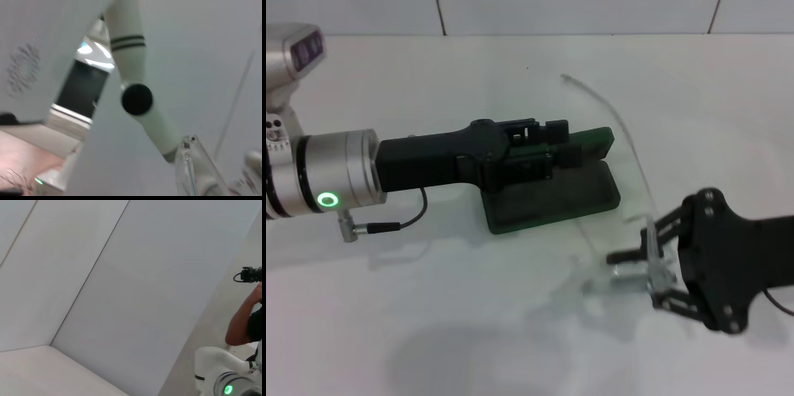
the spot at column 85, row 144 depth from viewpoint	77.5 centimeters
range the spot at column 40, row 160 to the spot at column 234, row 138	285.7 centimeters
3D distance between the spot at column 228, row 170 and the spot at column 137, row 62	46.4 centimeters
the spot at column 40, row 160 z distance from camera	309.8 centimeters
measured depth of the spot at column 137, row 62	45.0 centimeters
